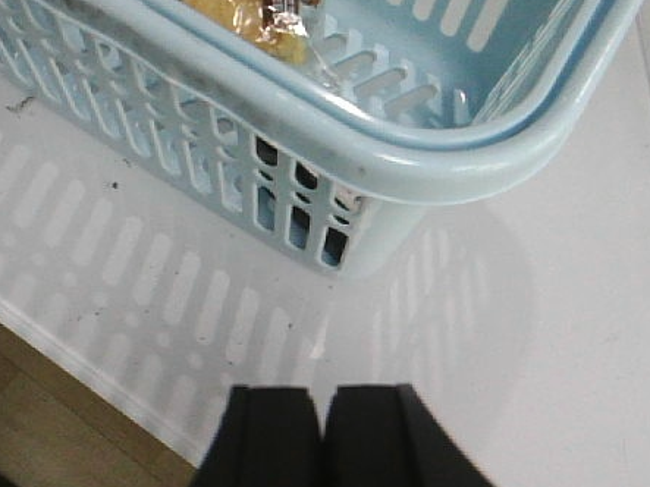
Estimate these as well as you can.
Please verify whether the lens is less than 20 cm from pixel (476, 18). True or false?

False

In this picture, how far from the camera is pixel (254, 93)?

22.0 cm

How much distance separates the camera from pixel (273, 361)?

37.5 cm

From this vantage point, how far off is pixel (593, 374)?

39.5 cm

Tell me the distance between the camera and pixel (138, 484).

108.4 cm

please estimate depth for pixel (459, 13)

42.5 cm

Distance of pixel (552, 456) from the lens?

37.4 cm

